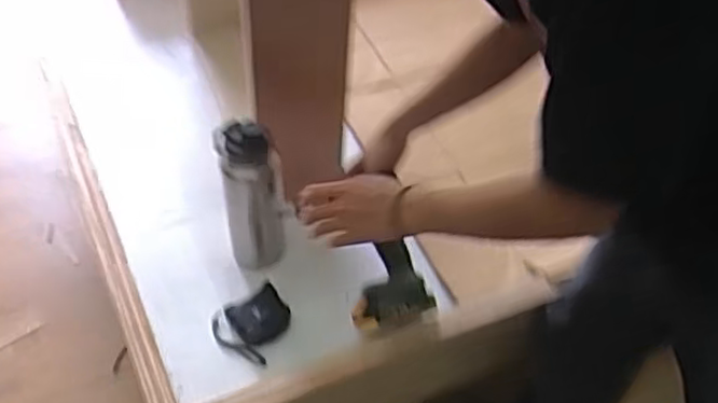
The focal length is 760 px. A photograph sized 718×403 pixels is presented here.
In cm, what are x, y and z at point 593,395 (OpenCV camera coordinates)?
(39.2, 32.5, 127.3)

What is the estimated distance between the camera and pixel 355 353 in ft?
3.576

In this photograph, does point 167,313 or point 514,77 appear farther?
point 167,313

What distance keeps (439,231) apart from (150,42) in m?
0.945

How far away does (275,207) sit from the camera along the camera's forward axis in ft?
3.539

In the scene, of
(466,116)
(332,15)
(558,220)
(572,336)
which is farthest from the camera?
(572,336)

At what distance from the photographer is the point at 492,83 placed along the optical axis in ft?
3.329

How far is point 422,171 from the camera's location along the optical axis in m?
1.155

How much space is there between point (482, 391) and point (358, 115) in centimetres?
56.5

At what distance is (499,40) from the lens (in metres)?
0.958

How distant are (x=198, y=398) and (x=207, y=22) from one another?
889mm

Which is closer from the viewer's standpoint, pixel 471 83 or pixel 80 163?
pixel 471 83

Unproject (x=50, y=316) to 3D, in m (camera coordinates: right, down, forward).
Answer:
(-0.660, 0.245, 1.628)

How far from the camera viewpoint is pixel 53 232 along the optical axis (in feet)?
5.727

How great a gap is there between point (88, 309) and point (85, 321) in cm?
3.6

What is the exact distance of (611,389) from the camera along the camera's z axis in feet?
4.118

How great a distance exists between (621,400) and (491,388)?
0.218 metres

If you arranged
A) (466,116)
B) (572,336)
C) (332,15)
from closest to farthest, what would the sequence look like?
(332,15)
(466,116)
(572,336)

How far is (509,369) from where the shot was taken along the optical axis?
4.038ft

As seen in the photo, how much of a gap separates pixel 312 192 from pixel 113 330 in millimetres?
869

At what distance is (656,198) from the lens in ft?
3.340

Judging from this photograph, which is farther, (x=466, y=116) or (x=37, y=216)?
(x=37, y=216)

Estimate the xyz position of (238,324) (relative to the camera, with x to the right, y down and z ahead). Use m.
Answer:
(-0.176, 0.181, 1.118)
